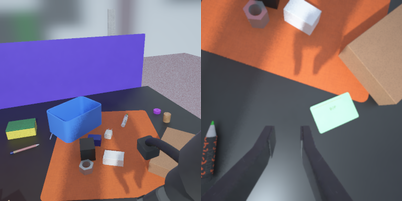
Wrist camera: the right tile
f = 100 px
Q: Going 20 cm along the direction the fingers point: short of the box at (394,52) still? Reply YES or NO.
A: NO
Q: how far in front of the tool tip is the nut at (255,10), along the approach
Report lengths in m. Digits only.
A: 0.175
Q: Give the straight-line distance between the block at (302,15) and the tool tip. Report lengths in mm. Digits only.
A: 213
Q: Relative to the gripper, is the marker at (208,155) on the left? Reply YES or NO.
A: YES
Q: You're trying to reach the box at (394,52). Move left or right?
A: right
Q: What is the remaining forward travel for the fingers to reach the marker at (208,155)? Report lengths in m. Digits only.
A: 0.038
